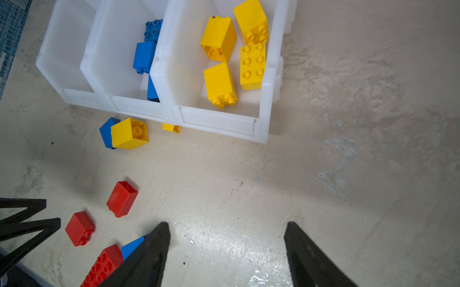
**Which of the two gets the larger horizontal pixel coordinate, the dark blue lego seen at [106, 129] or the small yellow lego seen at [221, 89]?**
The small yellow lego

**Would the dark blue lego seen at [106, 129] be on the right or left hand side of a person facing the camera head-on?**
Right

